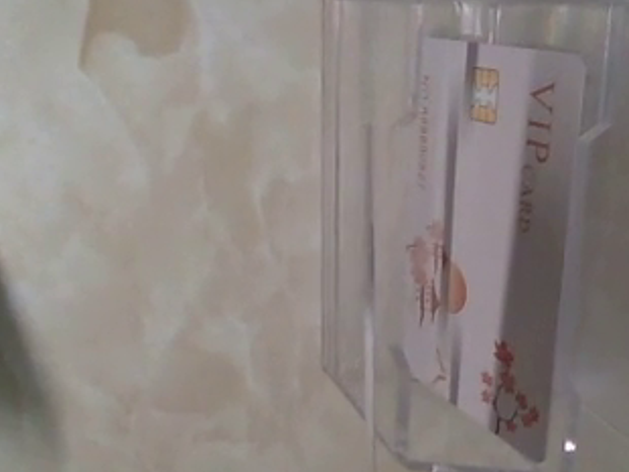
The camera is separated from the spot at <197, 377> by 22.1 centimeters.
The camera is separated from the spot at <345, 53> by 19.3 centimeters.
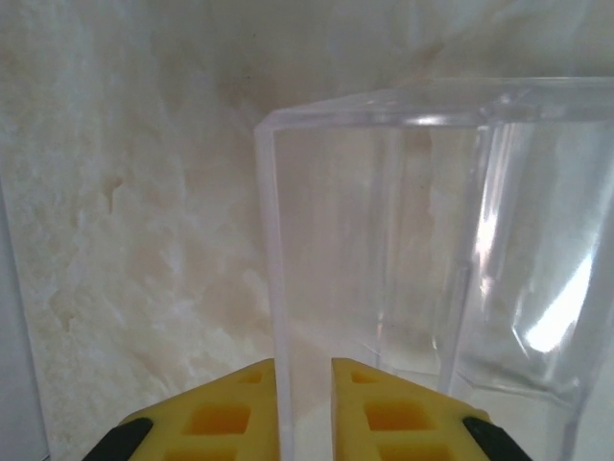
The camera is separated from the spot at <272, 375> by 8.0 centimeters.
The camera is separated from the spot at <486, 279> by 13.1 centimeters.
